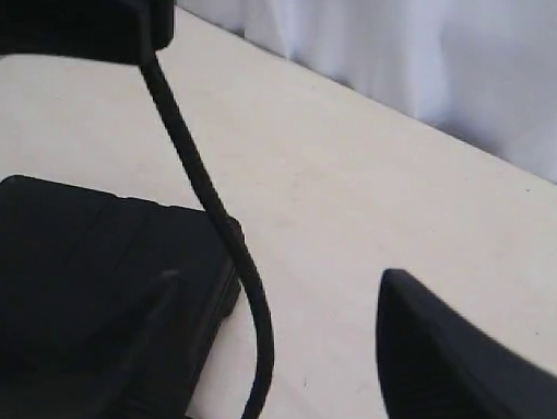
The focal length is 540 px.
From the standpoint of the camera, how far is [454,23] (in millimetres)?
504

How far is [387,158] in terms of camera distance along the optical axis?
55.2 centimetres

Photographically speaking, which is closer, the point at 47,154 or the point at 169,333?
the point at 169,333

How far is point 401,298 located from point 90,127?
1.798 ft

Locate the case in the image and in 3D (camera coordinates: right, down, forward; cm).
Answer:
(62, 272), at (-15.5, 4.5, 38.8)

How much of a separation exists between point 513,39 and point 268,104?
10.30 inches

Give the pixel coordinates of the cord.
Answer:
(215, 195)

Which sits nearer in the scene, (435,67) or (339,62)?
(435,67)

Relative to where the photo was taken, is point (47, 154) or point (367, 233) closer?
point (367, 233)

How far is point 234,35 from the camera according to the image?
0.720 metres

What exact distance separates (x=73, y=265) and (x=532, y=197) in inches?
16.04

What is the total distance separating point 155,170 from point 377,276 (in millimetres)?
244

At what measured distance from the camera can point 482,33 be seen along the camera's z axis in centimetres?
49.1

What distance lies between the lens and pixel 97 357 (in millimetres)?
79

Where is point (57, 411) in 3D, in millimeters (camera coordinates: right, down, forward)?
(-25, 23, 63)

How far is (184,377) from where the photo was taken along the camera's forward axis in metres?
0.115

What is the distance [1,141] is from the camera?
0.574 metres

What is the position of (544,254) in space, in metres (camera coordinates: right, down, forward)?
(0.226, 0.038, 0.468)

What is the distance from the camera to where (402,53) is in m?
0.556
